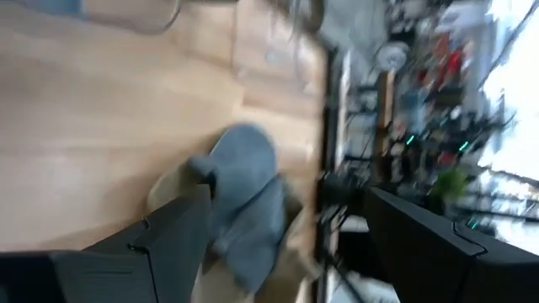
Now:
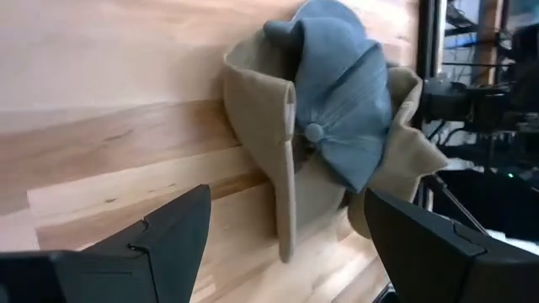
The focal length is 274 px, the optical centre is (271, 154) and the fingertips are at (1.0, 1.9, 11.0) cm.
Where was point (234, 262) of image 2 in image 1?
out of view
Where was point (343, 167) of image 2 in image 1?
[243, 271]
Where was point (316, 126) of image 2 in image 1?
[222, 242]
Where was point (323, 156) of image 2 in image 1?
[227, 263]
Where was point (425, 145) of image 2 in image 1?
[303, 259]
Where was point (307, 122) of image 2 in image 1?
[216, 237]
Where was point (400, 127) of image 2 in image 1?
[286, 245]
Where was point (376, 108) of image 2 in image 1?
[271, 227]
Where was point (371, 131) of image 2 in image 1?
[266, 245]
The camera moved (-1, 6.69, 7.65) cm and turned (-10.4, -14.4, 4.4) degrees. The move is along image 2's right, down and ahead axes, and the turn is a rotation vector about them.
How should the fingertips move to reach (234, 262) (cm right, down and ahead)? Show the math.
Same point in image 1: out of view, so can't triangulate
Depth by eye ≈ 27.3 cm
Right of the camera = (x - centre x) · depth / focal length = (234 - 271) · 27.3 / 274 = -3.7 cm
Down from the camera = (y - centre y) · depth / focal length = (262 - 154) · 27.3 / 274 = 10.8 cm
From the fingertips = (right, down, depth) - fingertips = (-3.7, 10.8, 27.3) - (1.0, 1.9, 11.0) = (-4.7, 8.9, 16.3) cm
Between the fingers? no
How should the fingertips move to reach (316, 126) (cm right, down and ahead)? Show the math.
Same point in image 1: (222, 242)
Lens distortion: small
Corrected for the turn = (222, 242) rotated by (10.4, 14.4, -4.4) degrees = (297, 190)
Shift in y = 190 - 126 = 64 px
Pixels from centre = 190 - 154 = 36 px
Depth = (focal length · move down - pixels from centre · move ahead) / shift = (274 · 6.69 - 36 · 7.65) / 64 = (1833.06 - 275.4) / 64 = 1557.66 / 64 = 24.3 cm
Right of the camera = (x - centre x) · depth / focal length = (316 - 271) · 24.3 / 274 = 4.0 cm
Down from the camera = (y - centre y) · depth / focal length = (126 - 154) · 24.3 / 274 = -2.5 cm
From the fingertips = (right, down, depth) - fingertips = (4.0, -2.5, 24.3) - (1.0, 1.9, 11.0) = (3.0, -4.4, 13.3) cm
Between the fingers? no
